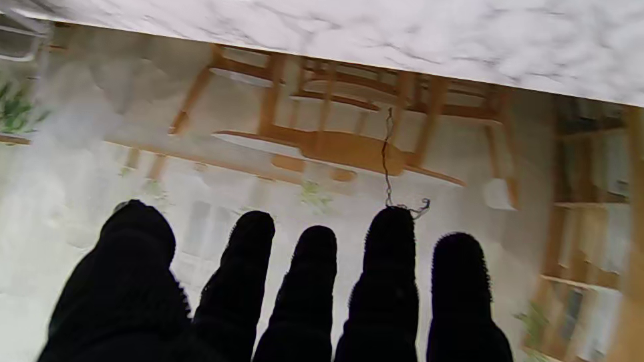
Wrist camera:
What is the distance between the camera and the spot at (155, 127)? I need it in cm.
Somewhere near 66.1 cm.
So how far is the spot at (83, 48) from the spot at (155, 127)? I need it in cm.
They're about 27.0 cm apart.
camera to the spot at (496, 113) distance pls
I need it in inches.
25.5 in or so.
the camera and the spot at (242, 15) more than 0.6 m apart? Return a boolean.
false
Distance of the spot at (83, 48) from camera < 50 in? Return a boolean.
true
